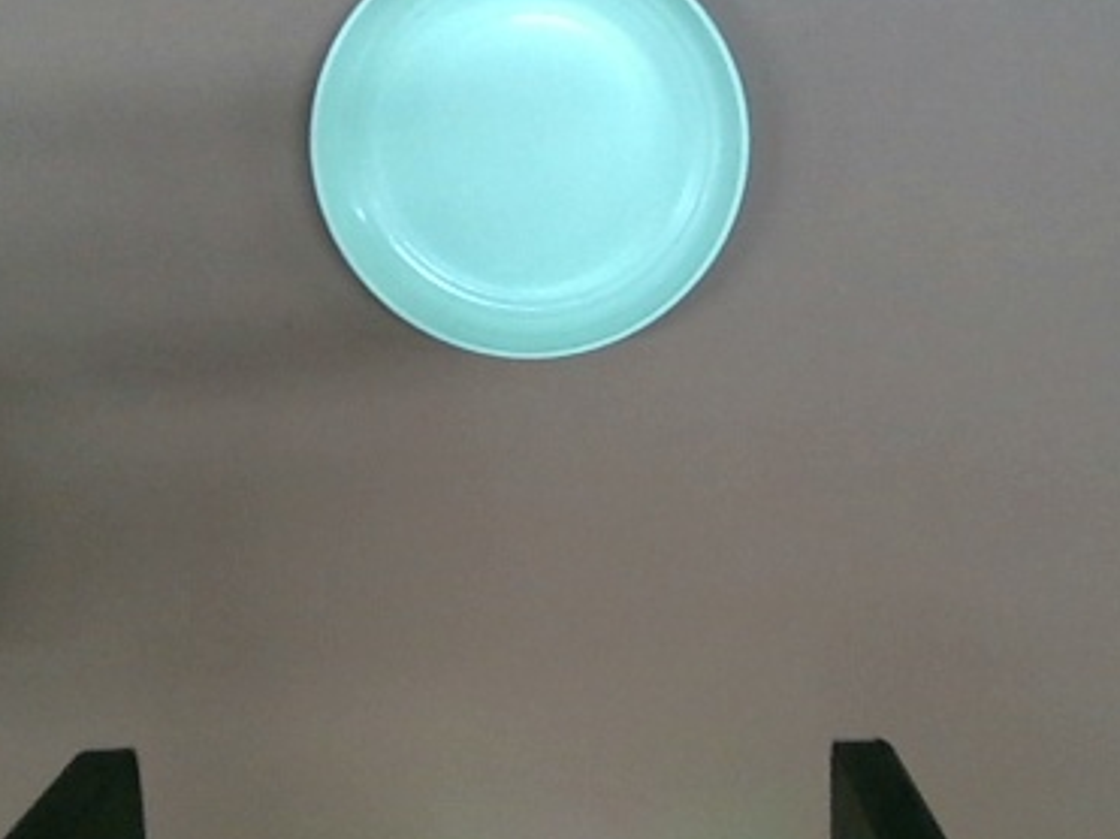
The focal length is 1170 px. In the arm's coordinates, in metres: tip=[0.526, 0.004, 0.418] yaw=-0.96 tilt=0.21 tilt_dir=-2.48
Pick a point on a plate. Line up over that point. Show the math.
Plate: at (529, 116)
Where the gripper would land: (542, 156)
Offset right in the picture ≈ -0.005 m
Offset up in the picture ≈ 0.018 m
Picture right, in the arm's axes = (cos(yaw), sin(yaw)) = (cos(-0.96), sin(-0.96)) = (0.574, -0.819)
Picture up, in the arm's axes = (-sin(yaw), cos(yaw)) = (0.819, 0.574)
Move = offset right × picture right + offset up × picture up = -0.005 × (0.574, -0.819) + 0.018 × (0.819, 0.574) = (0.012, 0.014) m
Target = tip + move = (0.526, 0.004) + (0.012, 0.014) = (0.538, 0.018) m
Length of the move = √(0.012² + 0.014²) = 0.018 m
Already lined up (within 0.02 m)? 0.018 < 0.02, so yes
